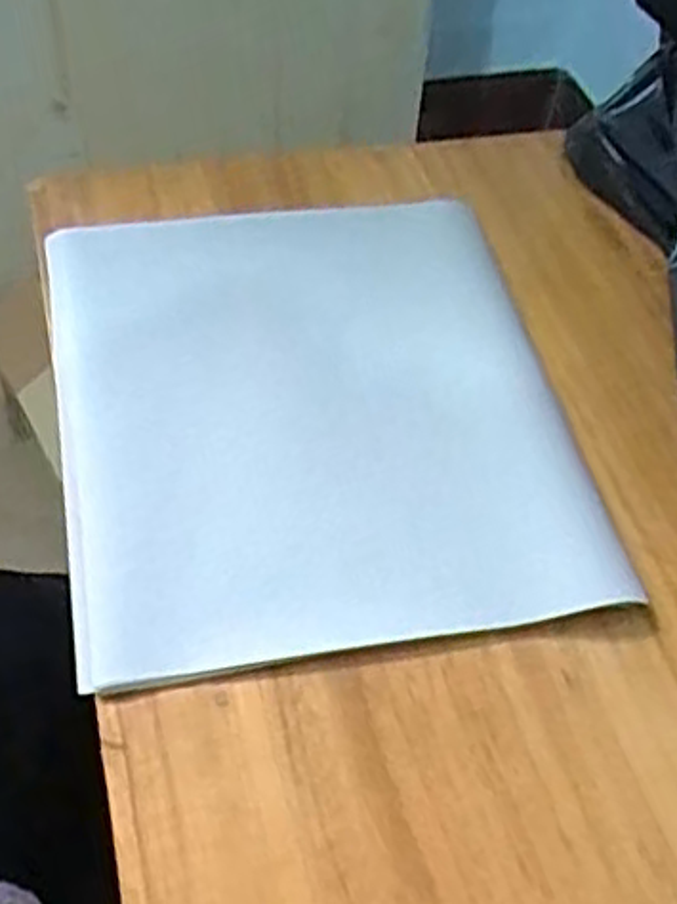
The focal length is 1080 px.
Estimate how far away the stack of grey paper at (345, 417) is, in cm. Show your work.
Opposite edges: (77, 686), (647, 593)
True size ~ 26.1 cm
Size in the image = sqrt((647 - 77)**2 + (686 - 593)**2) = 578 px
Distance from the camera = focal length * true size / size in the image = 1080 * 26.1 / 578 = 48.8 cm
